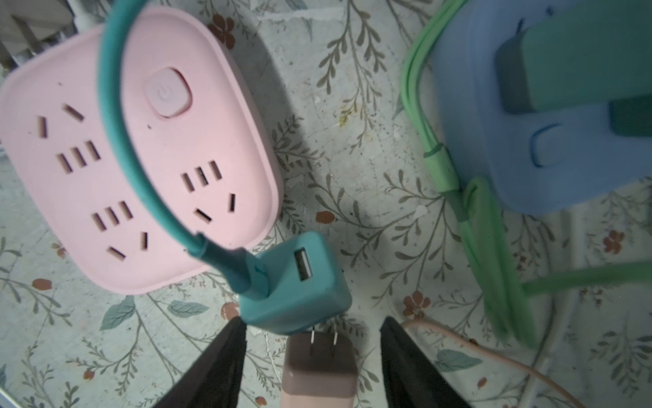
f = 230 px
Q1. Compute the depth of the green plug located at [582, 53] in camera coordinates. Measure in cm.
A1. 6.2 centimetres

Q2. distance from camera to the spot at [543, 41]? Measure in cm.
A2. 7.0 centimetres

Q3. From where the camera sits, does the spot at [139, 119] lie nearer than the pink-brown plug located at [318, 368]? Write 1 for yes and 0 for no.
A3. 1

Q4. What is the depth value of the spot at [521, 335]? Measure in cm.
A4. 6.4 centimetres

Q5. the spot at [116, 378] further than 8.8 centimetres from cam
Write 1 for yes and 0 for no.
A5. 1

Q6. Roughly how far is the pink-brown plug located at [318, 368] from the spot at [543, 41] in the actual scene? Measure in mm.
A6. 157 millimetres

